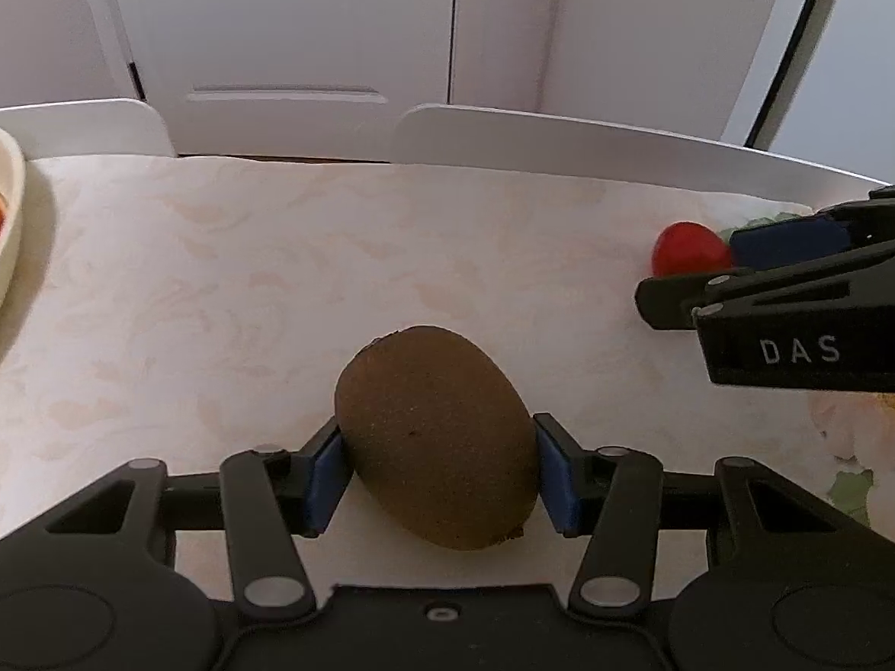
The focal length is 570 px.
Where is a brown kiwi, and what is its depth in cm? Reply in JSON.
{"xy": [440, 435], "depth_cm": 12.8}
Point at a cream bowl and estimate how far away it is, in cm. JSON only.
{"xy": [11, 230], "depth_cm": 17.6}
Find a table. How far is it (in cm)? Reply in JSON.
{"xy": [268, 259], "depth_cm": 21.3}
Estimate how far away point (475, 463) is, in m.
0.13
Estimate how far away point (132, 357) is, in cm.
18.4
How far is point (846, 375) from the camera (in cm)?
9.2
